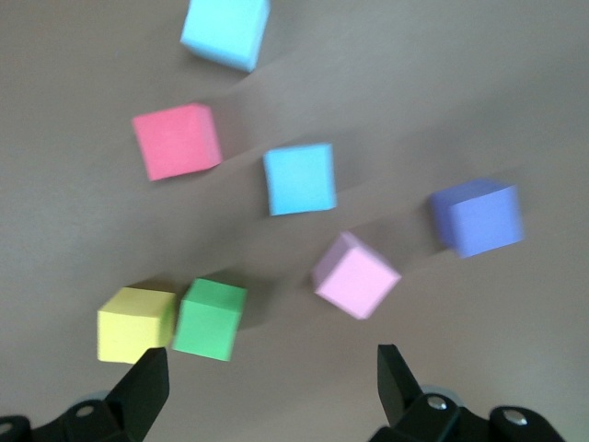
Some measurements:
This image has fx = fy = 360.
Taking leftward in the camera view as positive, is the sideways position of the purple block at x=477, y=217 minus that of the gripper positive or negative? negative
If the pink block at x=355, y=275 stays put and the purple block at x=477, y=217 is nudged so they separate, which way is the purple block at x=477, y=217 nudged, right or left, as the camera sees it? right
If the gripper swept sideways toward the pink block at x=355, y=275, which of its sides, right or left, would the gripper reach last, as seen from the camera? right
